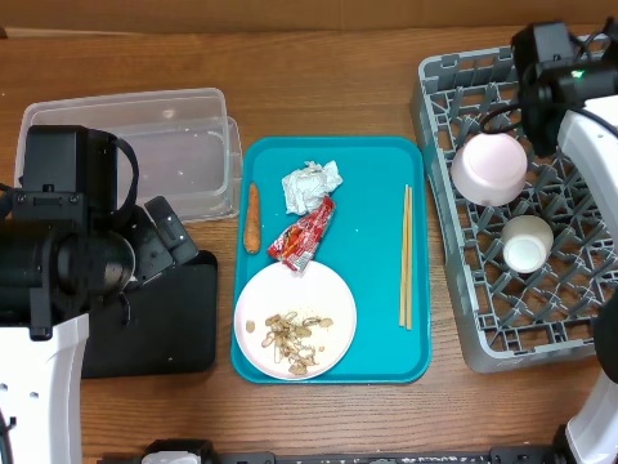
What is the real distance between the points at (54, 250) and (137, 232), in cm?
18.2
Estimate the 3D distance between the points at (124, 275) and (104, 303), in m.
0.062
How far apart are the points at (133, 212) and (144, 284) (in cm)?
6.6
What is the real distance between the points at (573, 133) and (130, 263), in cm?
41.9
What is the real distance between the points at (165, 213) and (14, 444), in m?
0.257
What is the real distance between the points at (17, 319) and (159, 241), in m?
0.194
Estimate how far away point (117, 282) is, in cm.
47.6
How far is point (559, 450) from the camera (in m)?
0.704
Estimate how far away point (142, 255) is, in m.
0.531
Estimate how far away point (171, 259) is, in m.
0.534
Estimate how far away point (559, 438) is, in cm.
71.7
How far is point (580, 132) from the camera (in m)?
0.546
